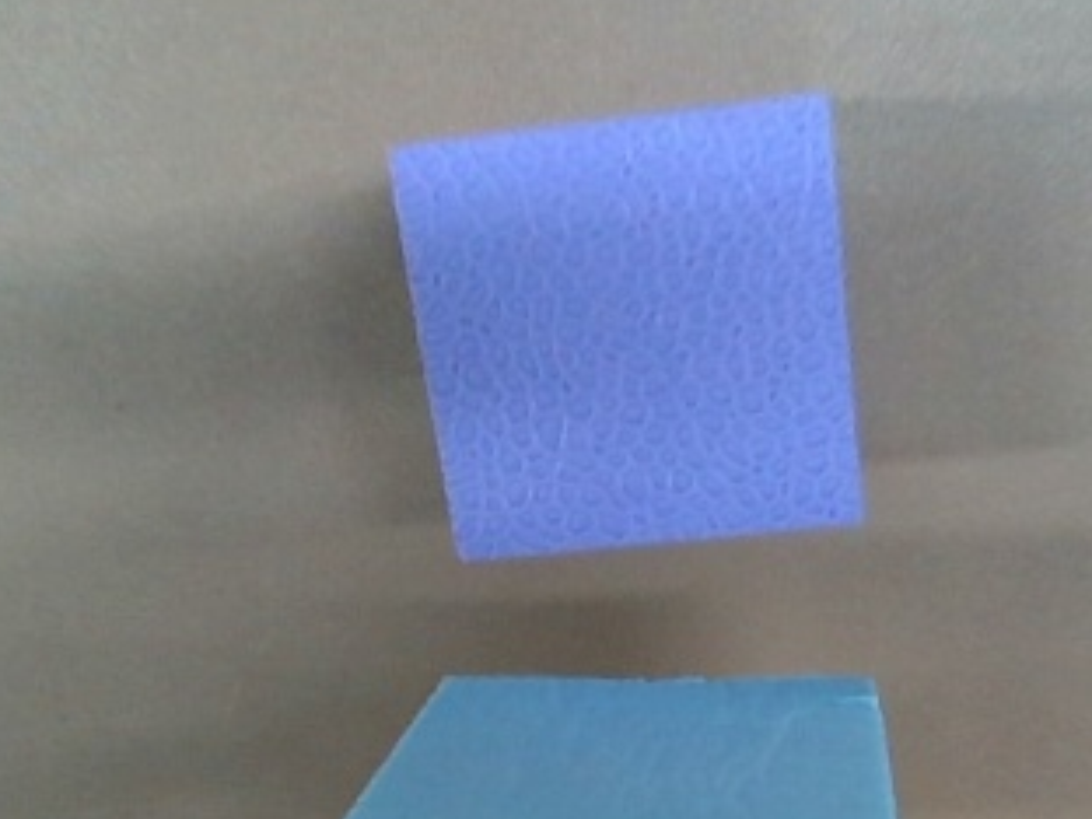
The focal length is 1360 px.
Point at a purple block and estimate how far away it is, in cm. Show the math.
Pixel: (624, 281)
Edge pixels: (609, 119), (651, 540)
Span in the image = √((651 − 609)² + (540 − 119)²) = 423 px
Physical span ≈ 5.7 cm
Depth = focal length × physical span ÷ span in the image = 1360 × 5.7 ÷ 423 = 18.3 cm
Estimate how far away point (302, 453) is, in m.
0.258
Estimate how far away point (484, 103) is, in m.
0.234
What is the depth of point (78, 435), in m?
0.259
